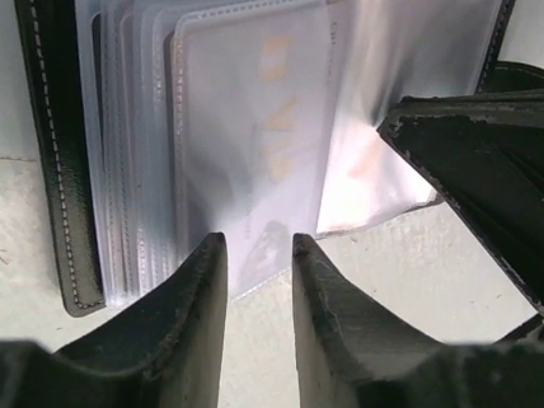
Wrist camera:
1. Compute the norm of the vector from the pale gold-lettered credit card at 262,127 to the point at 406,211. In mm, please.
Roughly 111 millimeters
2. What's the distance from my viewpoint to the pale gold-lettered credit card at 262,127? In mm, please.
Roughly 146 millimeters
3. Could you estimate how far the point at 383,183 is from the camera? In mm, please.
Roughly 209 millimeters
